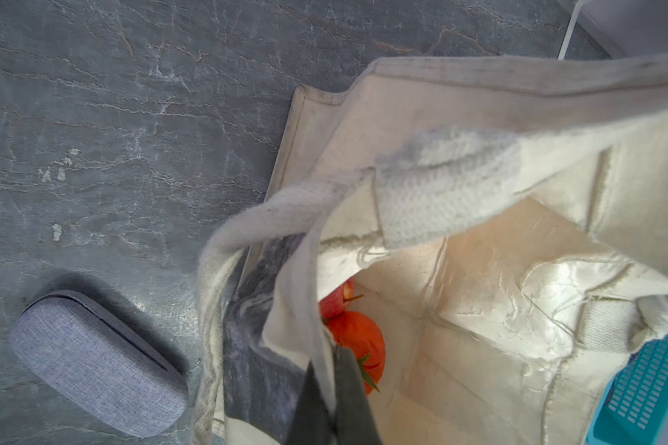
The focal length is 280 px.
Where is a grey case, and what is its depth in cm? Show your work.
Position in the image: (77, 346)
Opposite edges: (27, 308), (174, 422)
Span in pixels = sqrt((174 - 27)^2 + (422 - 308)^2) = 186 px
Actual span: about 15.8 cm
Distance from the camera = focal length * actual span / span in pixels = 280 * 15.8 / 186 = 23.8 cm
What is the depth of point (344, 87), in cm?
32.4
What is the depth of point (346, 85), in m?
0.325
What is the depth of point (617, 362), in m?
0.207
